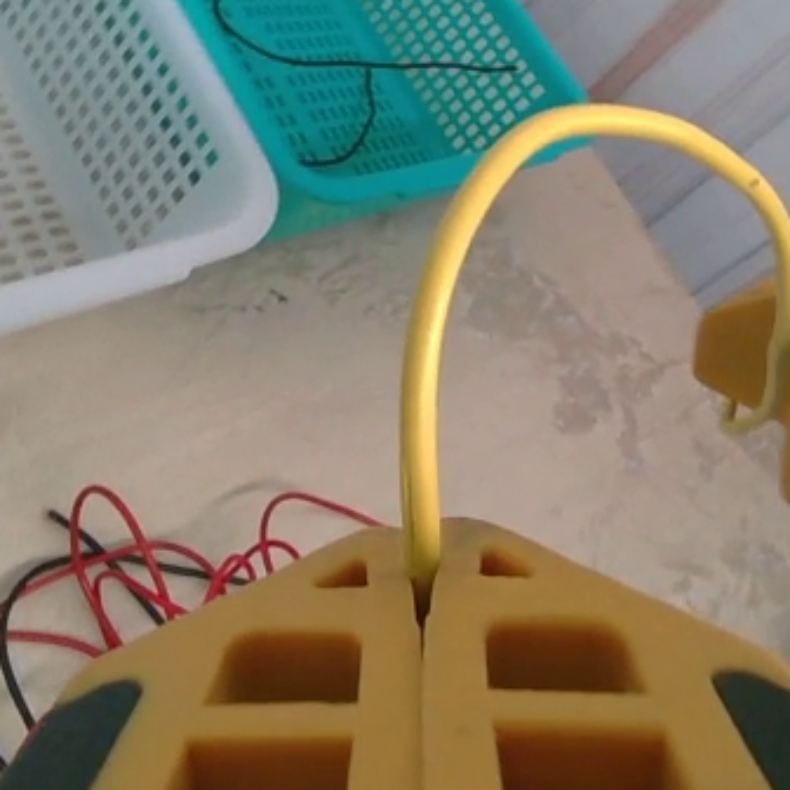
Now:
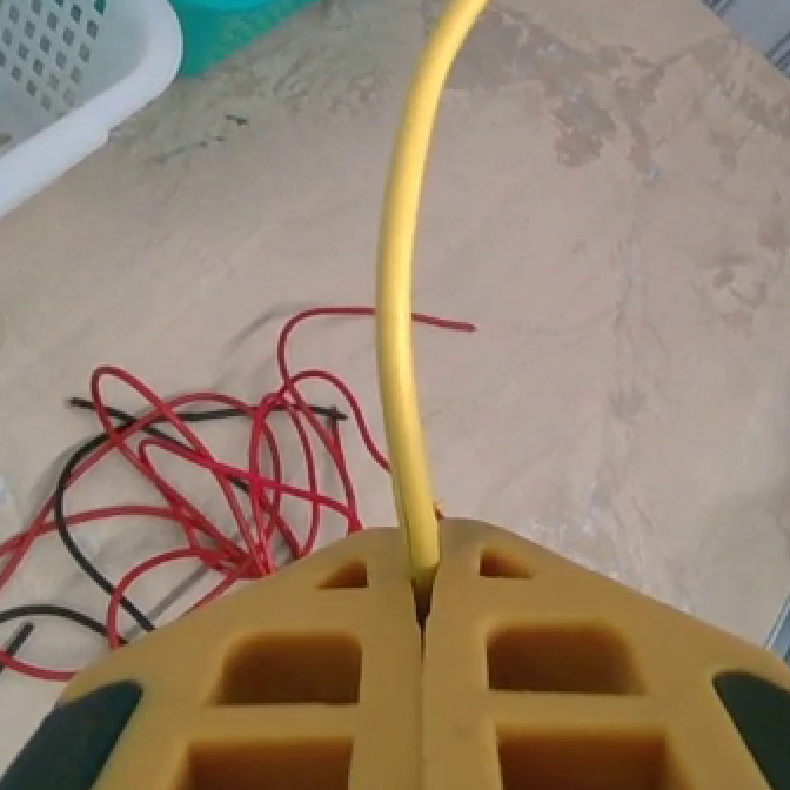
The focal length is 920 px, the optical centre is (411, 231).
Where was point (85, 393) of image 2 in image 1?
[65, 509]
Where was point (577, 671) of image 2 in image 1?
on the gripper
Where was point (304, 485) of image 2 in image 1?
hidden
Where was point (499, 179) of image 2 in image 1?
[497, 425]
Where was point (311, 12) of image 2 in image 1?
[369, 222]
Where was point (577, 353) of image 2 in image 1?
hidden
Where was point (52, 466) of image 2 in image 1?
[9, 573]
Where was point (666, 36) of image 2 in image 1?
[672, 340]
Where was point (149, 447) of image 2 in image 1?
[106, 582]
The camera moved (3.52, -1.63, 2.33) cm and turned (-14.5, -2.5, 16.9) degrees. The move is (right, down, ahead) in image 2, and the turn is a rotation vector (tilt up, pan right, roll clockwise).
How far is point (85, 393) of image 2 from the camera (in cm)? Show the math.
In image 1: (65, 509)
Lens distortion: small
With the camera's turn undone = (65, 509) rotated by (14.5, 2.5, -16.9) degrees = (183, 345)
Disparity in x = 183 - 85 = 98 px
Pixels from centre = 183 - 411 = -228 px
Depth = (focal length * move right - pixels from centre * move ahead) / disparity = (920 * 3.52 - (-228) * 2.33) / 98 = (3238.4 - (-531.24)) / 98 = 3769.64 / 98 = 38.5 cm
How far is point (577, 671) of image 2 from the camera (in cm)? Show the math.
In image 1: it moves with the camera, so can't triangulate
Depth by eye: about 7.2 cm
